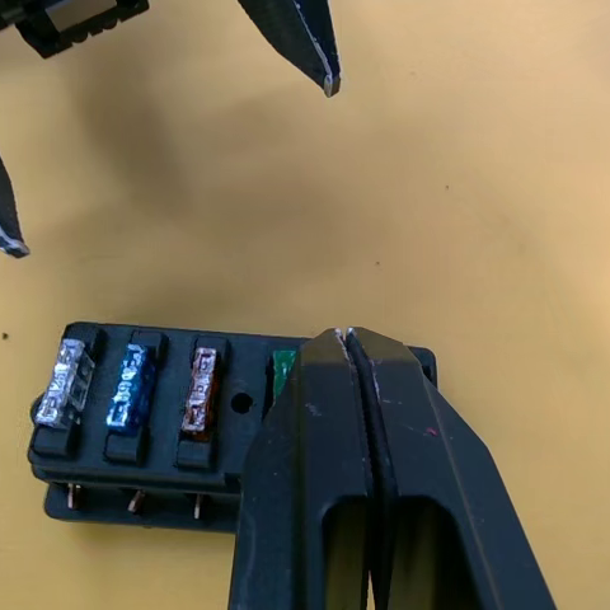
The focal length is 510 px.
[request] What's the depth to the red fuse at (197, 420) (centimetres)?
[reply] 11.2 centimetres
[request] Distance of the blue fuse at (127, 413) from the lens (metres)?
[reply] 0.111 metres
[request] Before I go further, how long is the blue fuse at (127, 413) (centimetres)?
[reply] 2.1 centimetres
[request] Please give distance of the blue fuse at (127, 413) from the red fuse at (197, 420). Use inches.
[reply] 0.6 inches
